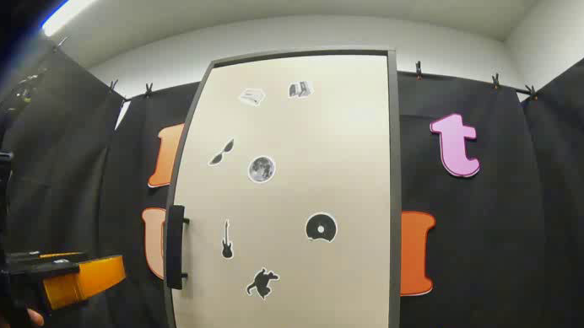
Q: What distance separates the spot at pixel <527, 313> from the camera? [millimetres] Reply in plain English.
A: Measured from the camera, the spot at pixel <527, 313> is 595 millimetres away.
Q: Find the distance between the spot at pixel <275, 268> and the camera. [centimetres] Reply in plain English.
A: The spot at pixel <275, 268> has a depth from the camera of 38 centimetres.
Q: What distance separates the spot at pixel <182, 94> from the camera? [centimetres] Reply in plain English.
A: The camera sees the spot at pixel <182, 94> at a depth of 131 centimetres.
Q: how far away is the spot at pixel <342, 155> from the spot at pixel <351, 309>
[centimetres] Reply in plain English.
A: The segment joining the spot at pixel <351, 309> and the spot at pixel <342, 155> has a length of 27 centimetres.
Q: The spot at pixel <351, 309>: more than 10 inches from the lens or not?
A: Yep
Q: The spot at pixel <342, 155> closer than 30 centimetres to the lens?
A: Nope
